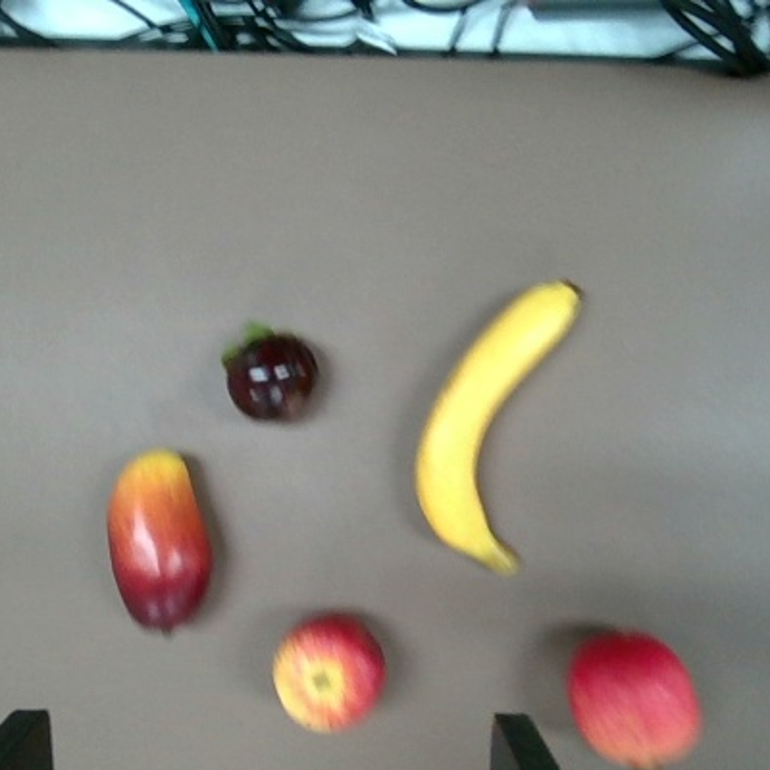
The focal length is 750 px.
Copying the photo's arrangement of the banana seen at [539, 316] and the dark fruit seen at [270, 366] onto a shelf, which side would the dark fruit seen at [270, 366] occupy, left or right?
Left
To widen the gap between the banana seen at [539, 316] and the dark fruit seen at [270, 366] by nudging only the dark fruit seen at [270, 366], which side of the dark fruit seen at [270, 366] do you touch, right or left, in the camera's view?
Right
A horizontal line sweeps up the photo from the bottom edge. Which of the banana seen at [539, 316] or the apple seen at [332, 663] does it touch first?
The apple
